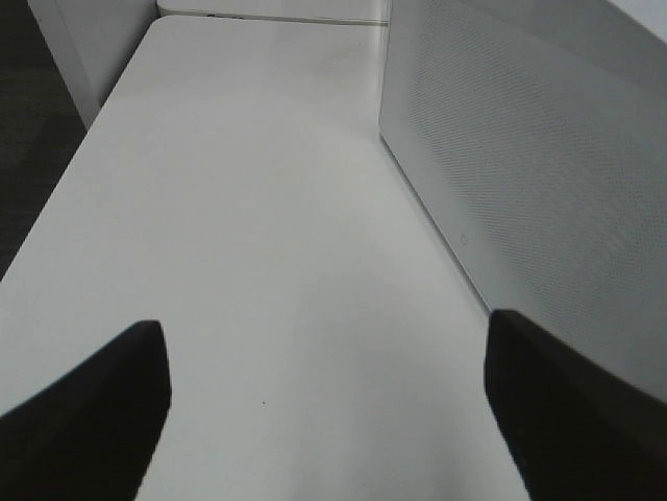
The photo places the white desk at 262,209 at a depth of 0.476 meters.
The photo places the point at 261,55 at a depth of 0.649 meters.
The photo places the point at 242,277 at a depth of 0.424 meters.
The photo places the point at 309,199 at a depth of 0.485 meters.
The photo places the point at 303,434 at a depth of 0.340 meters.
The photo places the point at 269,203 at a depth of 0.481 meters.
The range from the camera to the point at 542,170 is 0.292 meters.
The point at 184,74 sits 0.620 meters from the camera.
